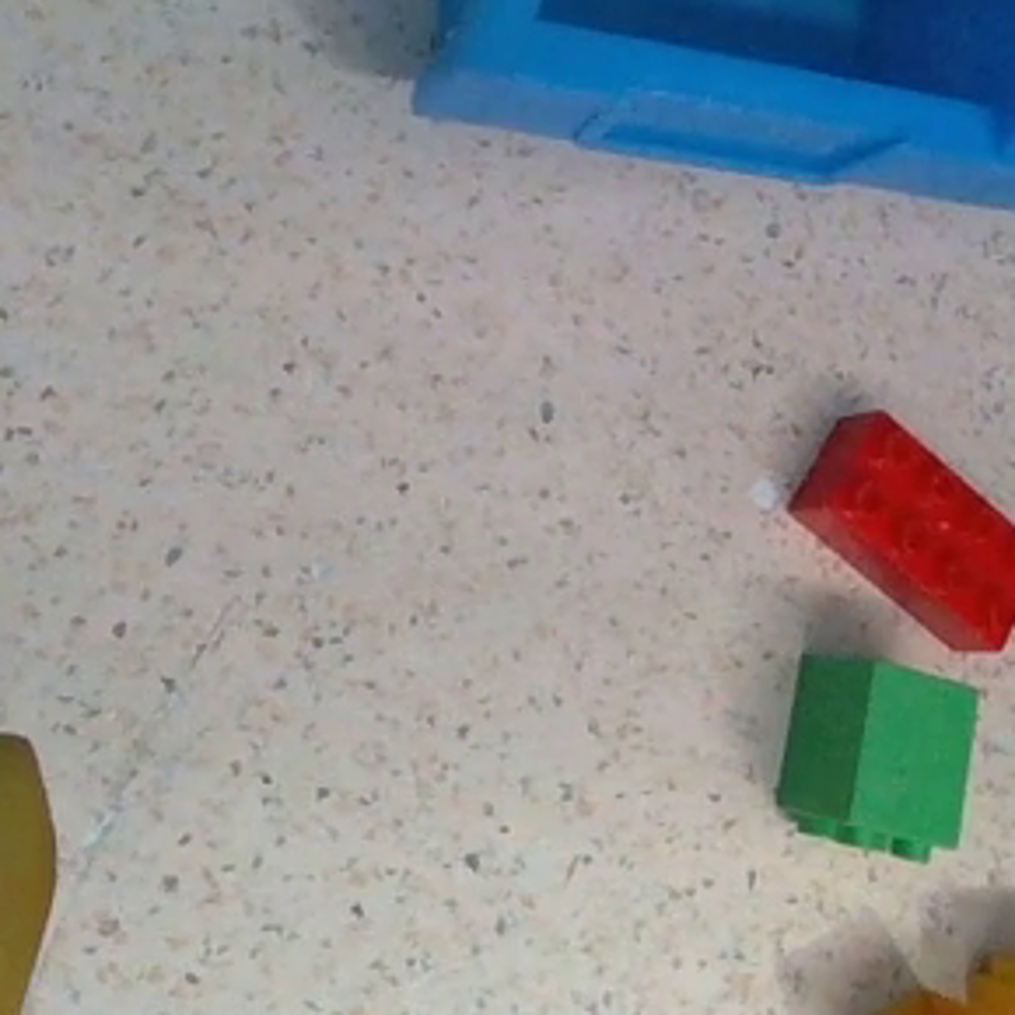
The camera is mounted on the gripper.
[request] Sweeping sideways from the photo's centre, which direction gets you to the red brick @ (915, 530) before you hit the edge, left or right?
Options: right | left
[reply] right
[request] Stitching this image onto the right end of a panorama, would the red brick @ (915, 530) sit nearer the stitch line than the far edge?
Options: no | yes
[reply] no
